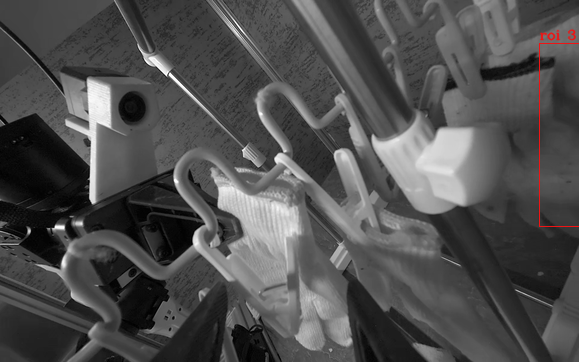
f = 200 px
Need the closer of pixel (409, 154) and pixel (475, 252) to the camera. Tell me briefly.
Pixel (409, 154), by the look of it.
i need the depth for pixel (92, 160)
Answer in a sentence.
It's roughly 0.138 m from the lens.
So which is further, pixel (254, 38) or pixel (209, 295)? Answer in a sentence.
The farther one is pixel (254, 38).
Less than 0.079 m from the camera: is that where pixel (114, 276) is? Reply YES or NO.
NO
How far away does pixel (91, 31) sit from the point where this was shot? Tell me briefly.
Roughly 0.615 m from the viewpoint.
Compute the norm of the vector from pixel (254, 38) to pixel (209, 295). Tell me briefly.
Looks like 0.902 m.
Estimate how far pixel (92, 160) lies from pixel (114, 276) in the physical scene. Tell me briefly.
0.077 m or so.
